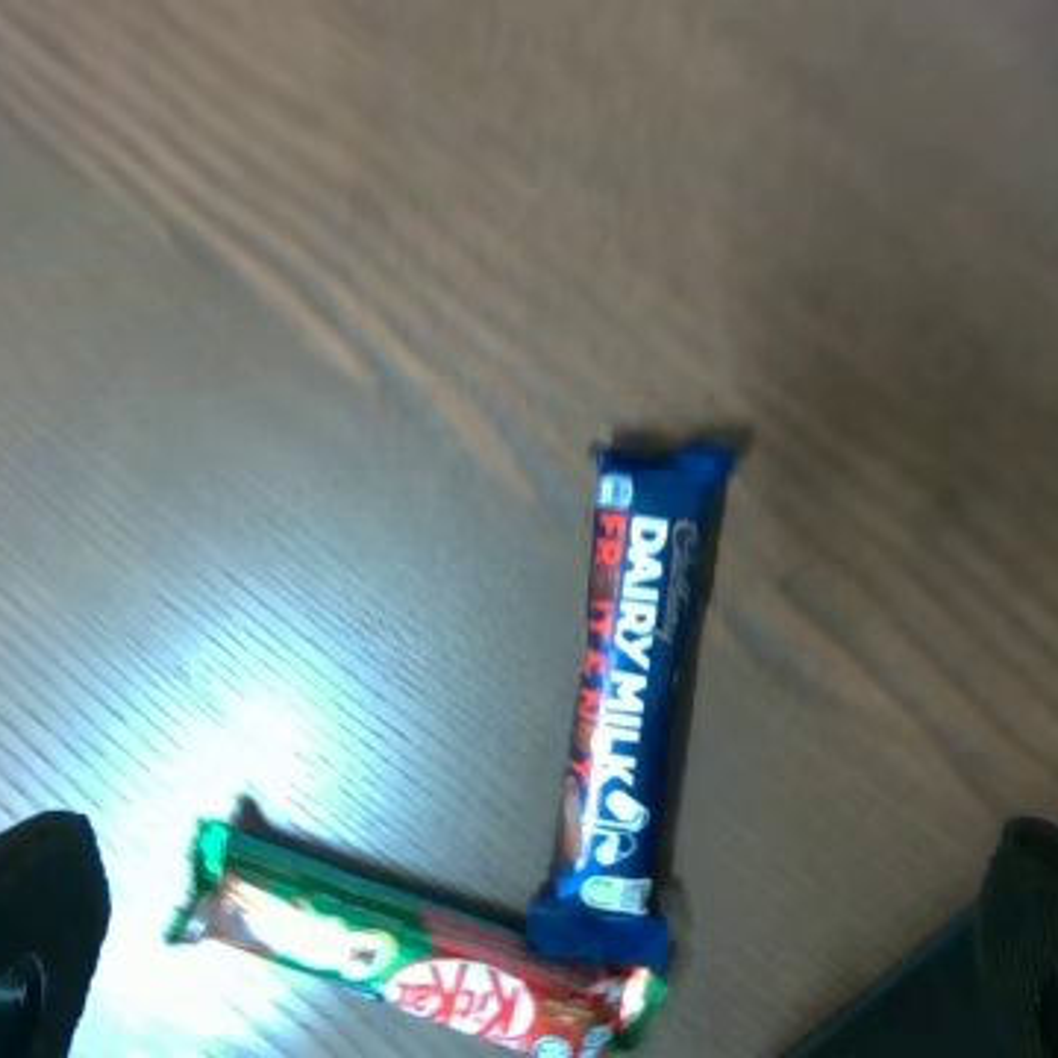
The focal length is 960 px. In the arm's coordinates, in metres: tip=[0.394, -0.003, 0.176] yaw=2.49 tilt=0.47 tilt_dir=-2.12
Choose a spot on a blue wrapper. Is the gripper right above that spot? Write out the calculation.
Blue wrapper: at (595, 921)
Spot straight below the gripper: (560, 651)
Error right in the image ≈ 0.012 m
Error up in the image ≈ -0.073 m
Image right, in the arm's axes = (cos(yaw), sin(yaw)) = (cos(2.49), sin(2.49)) = (-0.795, 0.606)
Image up, in the arm's axes = (-sin(yaw), cos(yaw)) = (-0.606, -0.795)
Move = error right × image right + error up × image up = 0.012 × (-0.795, 0.606) + (-0.073) × (-0.606, -0.795) = (0.035, 0.065) m
New position = tip + move = (0.394, -0.003) + (0.035, 0.065) = (0.429, 0.062) m
Distance to move = √(0.035² + 0.065²) = 0.074 m
Lined up (within 0.02 m)? 0.074 ≥ 0.02, so no
